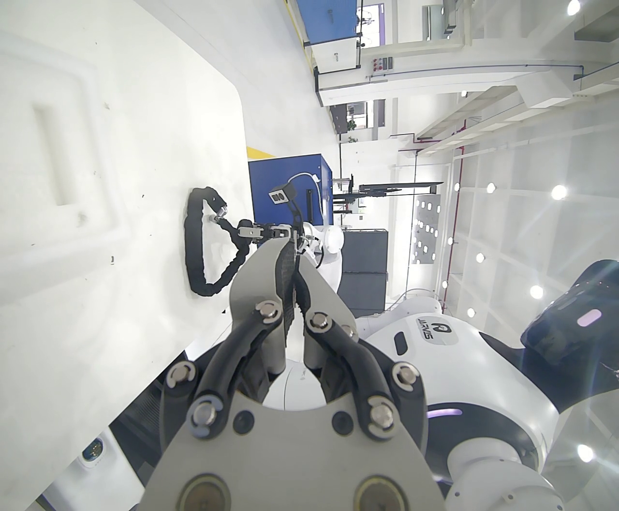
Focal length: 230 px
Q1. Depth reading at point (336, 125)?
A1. Around 6.48 m

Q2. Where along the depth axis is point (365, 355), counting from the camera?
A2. Around 0.08 m

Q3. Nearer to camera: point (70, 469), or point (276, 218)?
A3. Point (70, 469)

